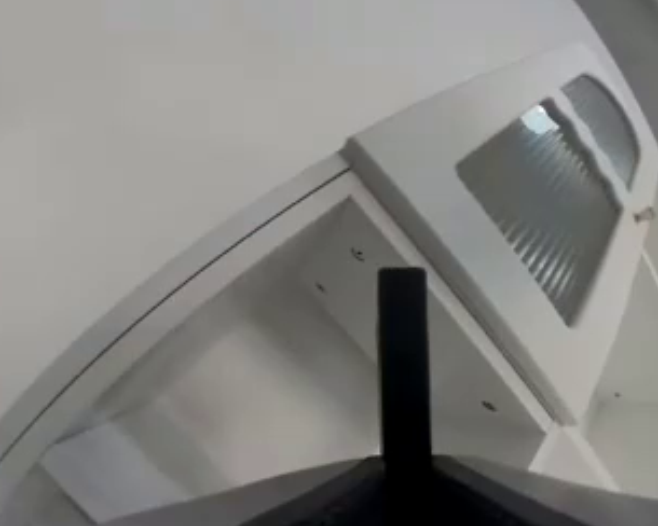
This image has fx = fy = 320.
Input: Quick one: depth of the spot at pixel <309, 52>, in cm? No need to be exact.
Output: Along the camera's viewing axis, the spot at pixel <309, 52> is 56 centimeters out.
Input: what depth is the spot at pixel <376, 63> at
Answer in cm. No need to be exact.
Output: The spot at pixel <376, 63> is at a depth of 60 centimeters.
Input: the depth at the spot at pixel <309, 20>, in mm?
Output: The estimated depth of the spot at pixel <309, 20> from the camera is 592 millimeters.
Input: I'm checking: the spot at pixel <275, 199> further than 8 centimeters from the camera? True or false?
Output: true
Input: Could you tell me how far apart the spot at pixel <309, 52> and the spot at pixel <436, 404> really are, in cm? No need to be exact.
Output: The real-world distance between the spot at pixel <309, 52> and the spot at pixel <436, 404> is approximately 62 centimeters.
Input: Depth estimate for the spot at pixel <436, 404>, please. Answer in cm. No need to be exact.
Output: Measured from the camera, the spot at pixel <436, 404> is 34 centimeters away.
